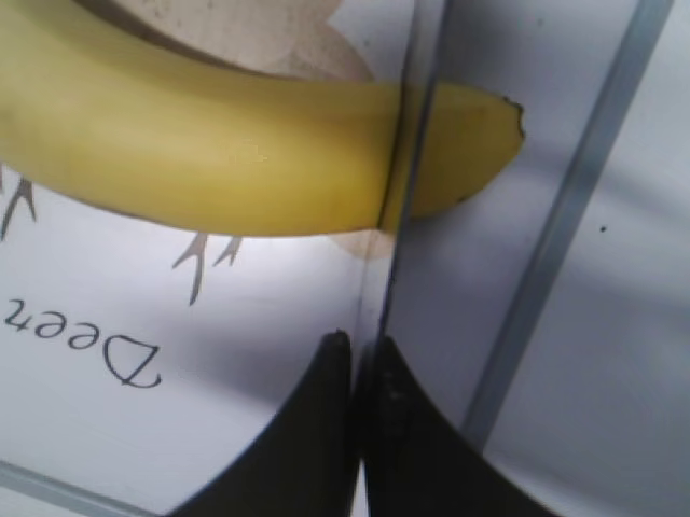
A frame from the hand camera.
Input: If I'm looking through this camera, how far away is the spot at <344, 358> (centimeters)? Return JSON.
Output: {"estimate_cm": 10.8}
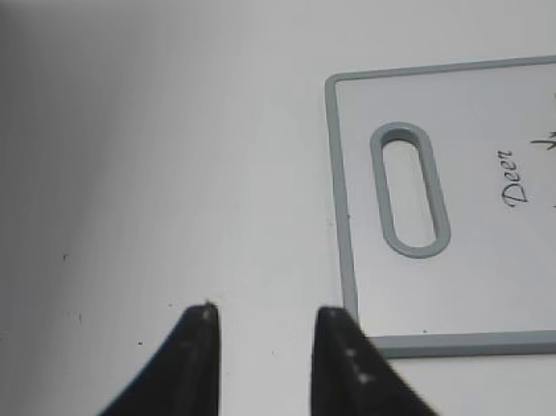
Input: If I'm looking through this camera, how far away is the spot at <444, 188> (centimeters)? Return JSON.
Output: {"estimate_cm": 41.6}
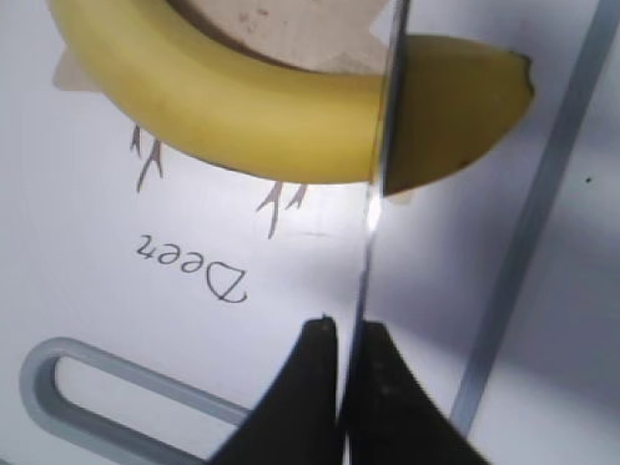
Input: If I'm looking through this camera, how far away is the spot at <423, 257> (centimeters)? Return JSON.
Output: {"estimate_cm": 21.4}
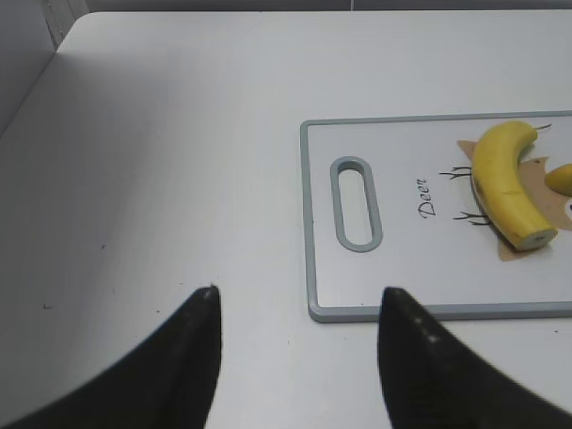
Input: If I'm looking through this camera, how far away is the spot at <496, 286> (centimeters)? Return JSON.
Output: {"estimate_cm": 36.6}
